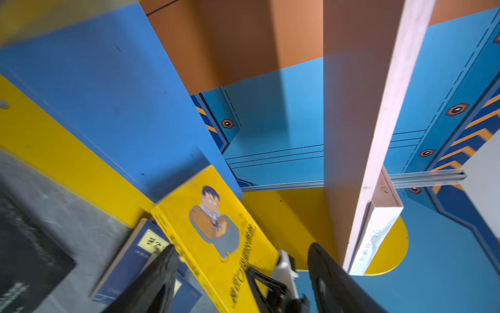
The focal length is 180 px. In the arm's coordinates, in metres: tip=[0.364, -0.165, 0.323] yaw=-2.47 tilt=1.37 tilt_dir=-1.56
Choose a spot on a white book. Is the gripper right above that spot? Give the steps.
White book: at (386, 204)
Spot straight below the gripper: (43, 250)
Error right in the picture ~ 0.121 m
Error up in the picture ~ 0.034 m
Picture right, in the arm's axes = (cos(yaw), sin(yaw)) = (cos(-2.47), sin(-2.47)) = (-0.783, -0.622)
Picture up, in the arm's axes = (-sin(yaw), cos(yaw)) = (0.622, -0.783)
Move = error right * picture right + error up * picture up = 0.121 * (-0.783, -0.622) + 0.034 * (0.622, -0.783) = (-0.074, -0.102) m
Goal = tip + move = (0.364, -0.165) + (-0.074, -0.102) = (0.290, -0.267) m
Distance to move = sqrt((-0.074)**2 + (-0.102)**2) = 0.126 m
Lined up (within 0.02 m)? 0.126 >= 0.02, so no
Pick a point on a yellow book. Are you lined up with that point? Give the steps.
Yellow book: at (219, 240)
Spot straight below the gripper: (43, 250)
Error right in the picture ~ 0.165 m
Error up in the picture ~ 0.003 m
Picture right, in the arm's axes = (cos(yaw), sin(yaw)) = (cos(-2.47), sin(-2.47)) = (-0.783, -0.622)
Picture up, in the arm's axes = (-sin(yaw), cos(yaw)) = (0.622, -0.783)
Move = error right * picture right + error up * picture up = 0.165 * (-0.783, -0.622) + 0.003 * (0.622, -0.783) = (-0.127, -0.105) m
Goal = tip + move = (0.364, -0.165) + (-0.127, -0.105) = (0.237, -0.270) m
Distance to move = sqrt((-0.127)**2 + (-0.105)**2) = 0.165 m
Lined up (within 0.02 m)? 0.165 >= 0.02, so no
